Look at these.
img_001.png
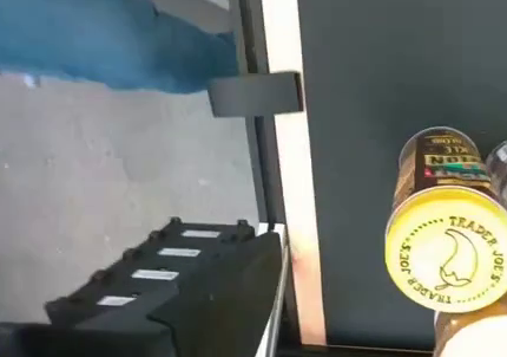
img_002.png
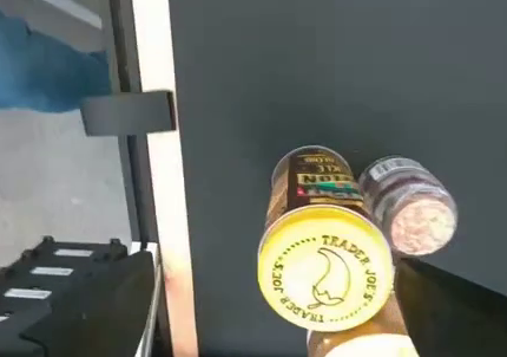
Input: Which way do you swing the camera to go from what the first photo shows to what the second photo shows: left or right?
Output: right
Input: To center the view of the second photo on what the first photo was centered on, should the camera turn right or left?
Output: left
